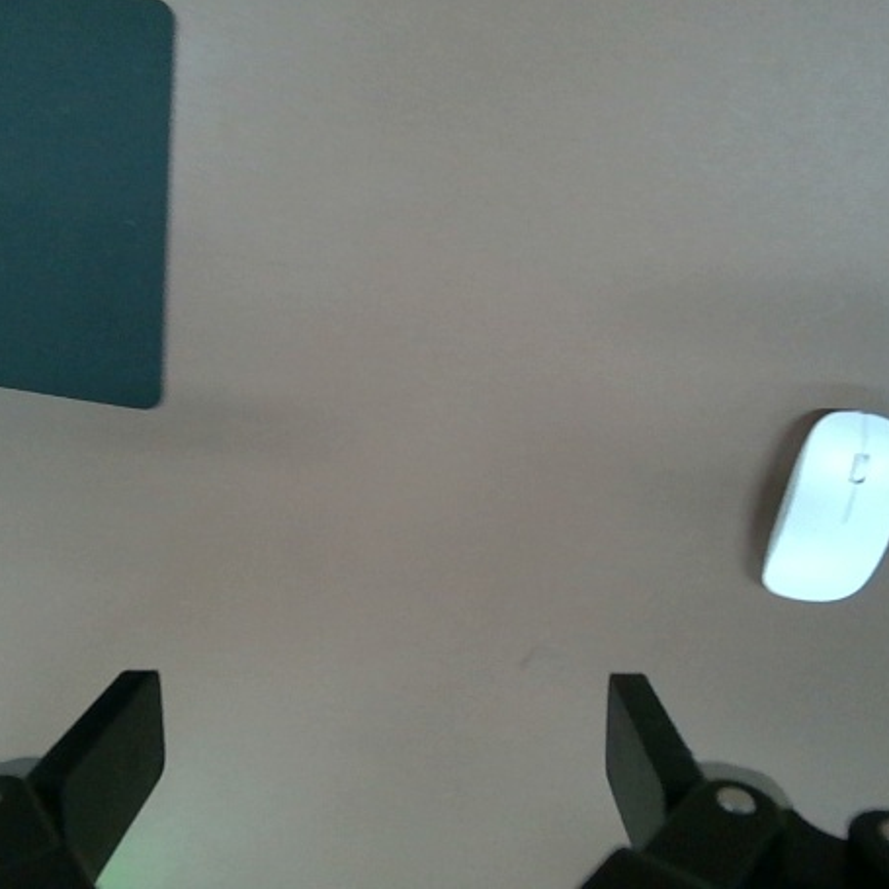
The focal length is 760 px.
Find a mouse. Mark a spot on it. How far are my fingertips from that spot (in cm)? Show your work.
Where the fingertips would meet: pixel (384, 714), depth ≈ 16.4 cm
Mouse: pixel (841, 508), depth ≈ 39.6 cm
Ahead = object depth - fingertip depth = 39.6 - 16.4 = 23.2 cm
Right of the fingertips ≈ 22.6 cm
Down from the fingertips ≈ -2.0 cm
Total distance = √(ahead² + right² + down²) = √(23.2² + 22.6² + (-2.0)²) = 32.4 cm
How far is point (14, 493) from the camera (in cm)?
45.0
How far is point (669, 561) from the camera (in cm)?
43.7
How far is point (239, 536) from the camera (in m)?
0.449
